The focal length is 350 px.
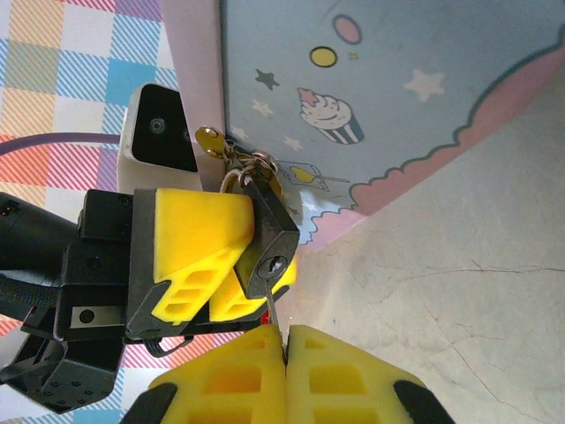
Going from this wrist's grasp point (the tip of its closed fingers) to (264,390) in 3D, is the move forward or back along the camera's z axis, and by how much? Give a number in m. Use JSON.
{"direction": "back", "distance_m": 0.030}

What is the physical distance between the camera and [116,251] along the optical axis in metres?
0.160

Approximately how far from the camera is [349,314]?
275 mm

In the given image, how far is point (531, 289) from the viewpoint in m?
0.126

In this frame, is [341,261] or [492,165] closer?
[492,165]

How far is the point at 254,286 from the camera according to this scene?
129 millimetres

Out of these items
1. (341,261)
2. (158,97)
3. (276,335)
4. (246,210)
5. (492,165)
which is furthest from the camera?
(341,261)

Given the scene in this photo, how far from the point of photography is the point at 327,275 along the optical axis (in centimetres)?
33.1

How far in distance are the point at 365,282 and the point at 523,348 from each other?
0.426 feet

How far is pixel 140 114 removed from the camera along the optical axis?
0.185 metres

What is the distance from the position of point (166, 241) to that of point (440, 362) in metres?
0.143

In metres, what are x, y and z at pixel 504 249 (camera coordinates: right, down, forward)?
(0.092, 0.015, 0.139)

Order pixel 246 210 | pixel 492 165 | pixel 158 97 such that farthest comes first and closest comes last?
pixel 158 97, pixel 492 165, pixel 246 210

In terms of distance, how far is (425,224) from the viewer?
192mm

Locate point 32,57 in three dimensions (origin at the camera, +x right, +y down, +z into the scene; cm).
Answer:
(-46.0, -29.1, 64.2)

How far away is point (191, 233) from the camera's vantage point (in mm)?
118

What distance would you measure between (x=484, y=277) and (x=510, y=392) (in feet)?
0.144

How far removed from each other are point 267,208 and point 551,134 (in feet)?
0.349

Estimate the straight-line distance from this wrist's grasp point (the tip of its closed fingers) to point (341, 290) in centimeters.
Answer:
21.2

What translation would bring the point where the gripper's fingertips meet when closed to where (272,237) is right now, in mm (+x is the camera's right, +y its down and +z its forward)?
(-3, -27, 23)

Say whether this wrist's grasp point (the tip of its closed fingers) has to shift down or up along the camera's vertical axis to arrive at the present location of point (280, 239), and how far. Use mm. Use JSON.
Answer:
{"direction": "up", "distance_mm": 26}

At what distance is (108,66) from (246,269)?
699mm

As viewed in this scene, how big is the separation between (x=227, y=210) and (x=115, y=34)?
2.342ft

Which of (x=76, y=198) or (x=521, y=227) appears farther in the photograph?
(x=76, y=198)

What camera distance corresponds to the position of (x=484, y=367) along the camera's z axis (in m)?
0.143

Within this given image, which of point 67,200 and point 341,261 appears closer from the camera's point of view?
point 341,261

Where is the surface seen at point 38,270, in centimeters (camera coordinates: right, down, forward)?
(-14.0, 3.3, 20.0)
